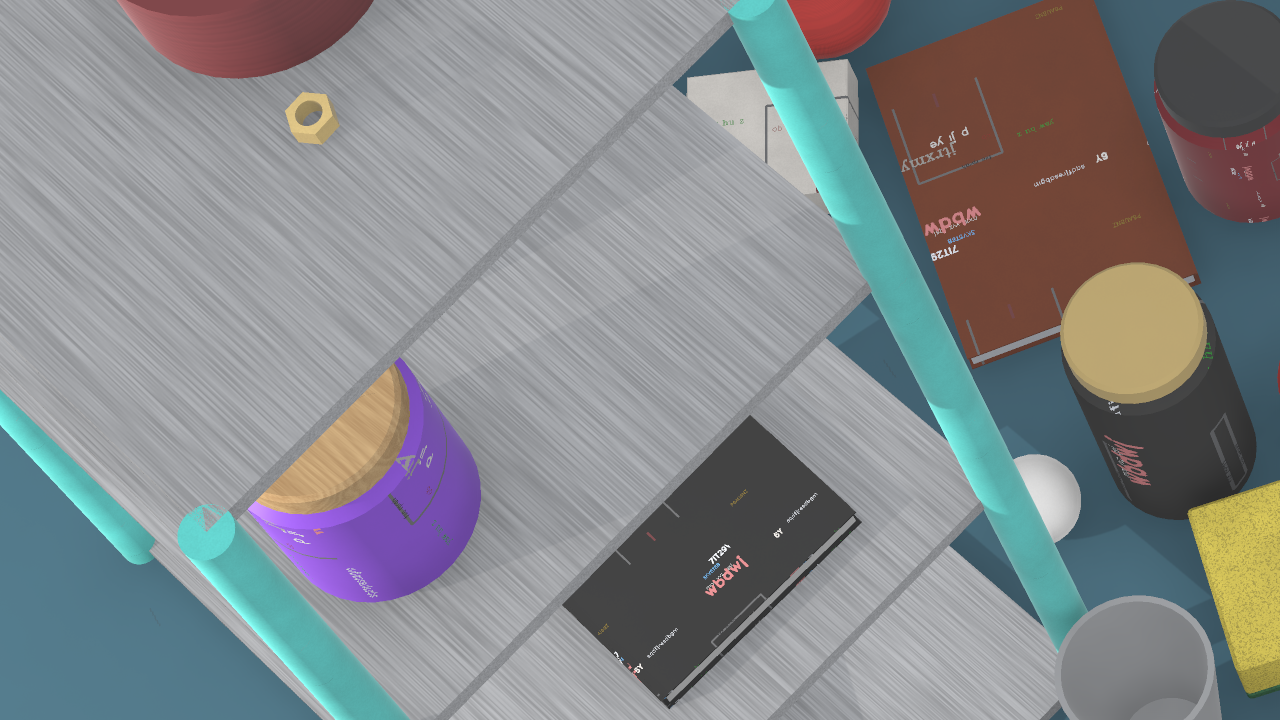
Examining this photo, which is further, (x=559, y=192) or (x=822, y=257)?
(x=822, y=257)

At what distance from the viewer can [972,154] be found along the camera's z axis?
2.46 meters

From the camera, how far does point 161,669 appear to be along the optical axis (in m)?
2.47

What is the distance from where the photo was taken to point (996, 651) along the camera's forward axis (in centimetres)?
234.6

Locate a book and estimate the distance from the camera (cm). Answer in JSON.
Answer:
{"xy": [1025, 170], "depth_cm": 244.4}

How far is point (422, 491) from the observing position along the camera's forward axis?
6.152ft

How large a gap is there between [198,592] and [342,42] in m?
0.75

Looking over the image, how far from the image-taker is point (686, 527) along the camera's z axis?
2149 millimetres

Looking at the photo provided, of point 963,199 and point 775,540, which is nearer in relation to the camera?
point 775,540

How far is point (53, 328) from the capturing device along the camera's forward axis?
175.4cm

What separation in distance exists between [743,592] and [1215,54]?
39.5 cm

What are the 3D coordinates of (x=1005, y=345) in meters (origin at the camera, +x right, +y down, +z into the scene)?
(0.179, -0.007, 2.408)

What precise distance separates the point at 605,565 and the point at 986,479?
0.575ft

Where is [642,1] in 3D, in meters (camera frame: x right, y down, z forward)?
(0.001, -0.127, 1.746)

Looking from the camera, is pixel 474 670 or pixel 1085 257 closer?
pixel 474 670

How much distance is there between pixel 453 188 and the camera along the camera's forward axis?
1735mm

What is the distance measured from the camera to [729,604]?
2.13 m

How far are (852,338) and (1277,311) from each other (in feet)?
0.69
